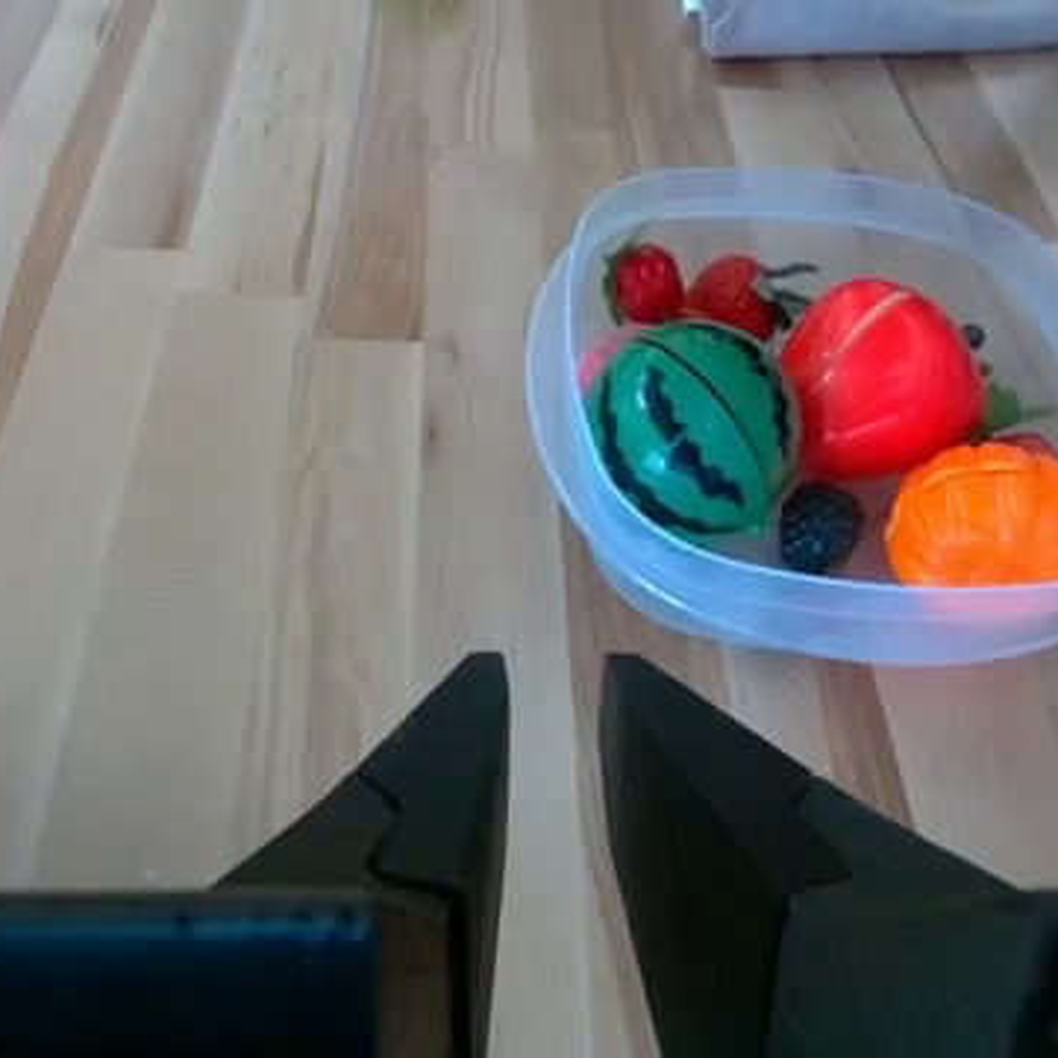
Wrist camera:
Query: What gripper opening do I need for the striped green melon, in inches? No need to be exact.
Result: 2 inches
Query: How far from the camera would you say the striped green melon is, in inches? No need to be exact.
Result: 9 inches
